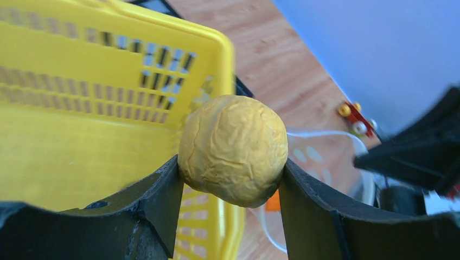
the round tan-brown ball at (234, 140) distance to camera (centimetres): 10.7
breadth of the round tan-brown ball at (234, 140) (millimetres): 54
